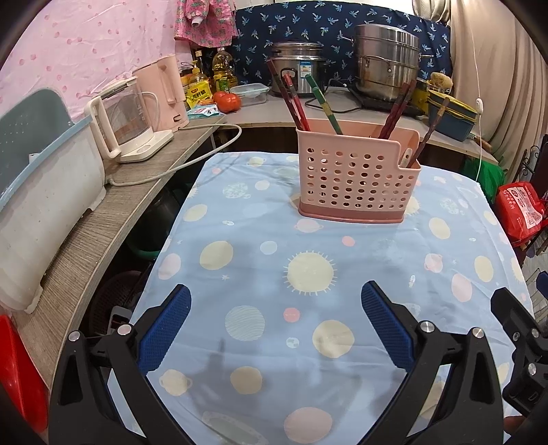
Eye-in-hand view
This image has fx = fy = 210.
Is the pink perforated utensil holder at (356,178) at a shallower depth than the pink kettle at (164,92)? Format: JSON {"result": true}
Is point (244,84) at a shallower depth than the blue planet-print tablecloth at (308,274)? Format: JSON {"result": false}
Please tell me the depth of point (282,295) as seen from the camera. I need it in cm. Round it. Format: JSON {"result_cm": 25}
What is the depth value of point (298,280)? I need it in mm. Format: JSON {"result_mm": 264}
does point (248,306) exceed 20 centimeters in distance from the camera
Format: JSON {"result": true}
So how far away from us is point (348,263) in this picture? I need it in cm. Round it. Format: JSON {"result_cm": 27}
